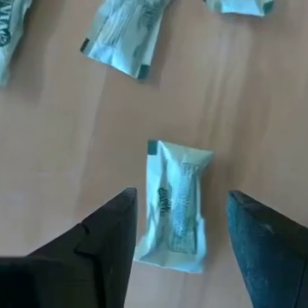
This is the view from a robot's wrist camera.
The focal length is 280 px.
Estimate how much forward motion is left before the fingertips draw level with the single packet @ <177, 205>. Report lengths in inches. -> 0.6 in
